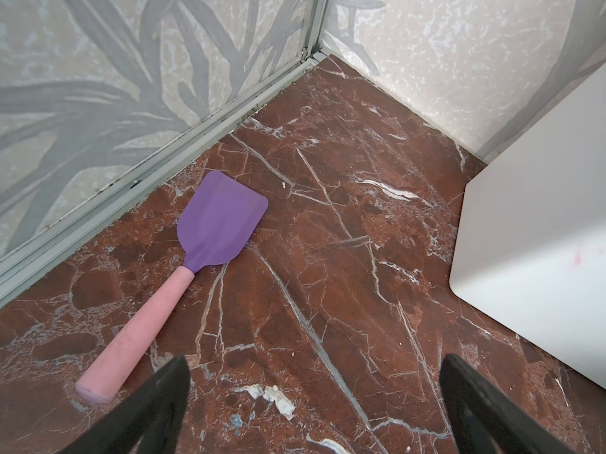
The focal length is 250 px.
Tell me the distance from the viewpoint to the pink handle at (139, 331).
8.1 inches.

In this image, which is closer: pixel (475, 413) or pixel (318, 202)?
Pixel (475, 413).

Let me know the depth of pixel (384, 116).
17.0 inches.

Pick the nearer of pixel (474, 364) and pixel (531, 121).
Pixel (474, 364).

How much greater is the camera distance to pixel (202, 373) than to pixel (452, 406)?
5.4 inches.

